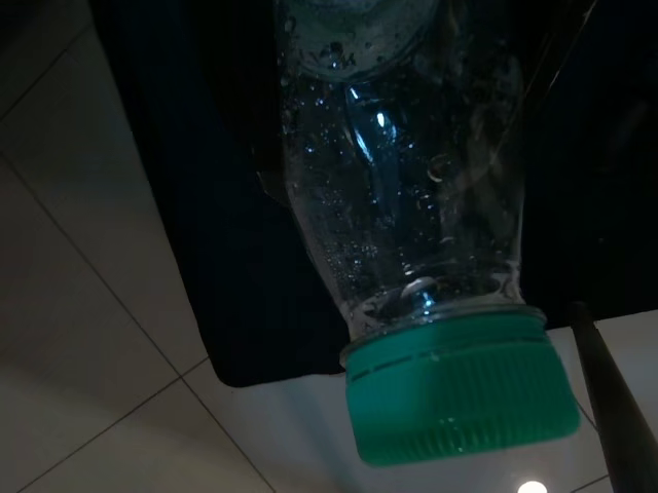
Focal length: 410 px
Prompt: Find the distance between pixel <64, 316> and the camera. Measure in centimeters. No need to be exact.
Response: roughly 87 centimeters

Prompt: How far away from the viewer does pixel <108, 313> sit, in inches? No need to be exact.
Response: roughly 34 inches

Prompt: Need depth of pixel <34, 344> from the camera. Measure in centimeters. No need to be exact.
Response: roughly 90 centimeters

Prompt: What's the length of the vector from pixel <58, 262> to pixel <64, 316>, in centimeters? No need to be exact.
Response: roughly 12 centimeters

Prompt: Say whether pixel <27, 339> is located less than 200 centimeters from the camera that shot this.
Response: yep

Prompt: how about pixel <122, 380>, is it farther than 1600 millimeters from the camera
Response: nope

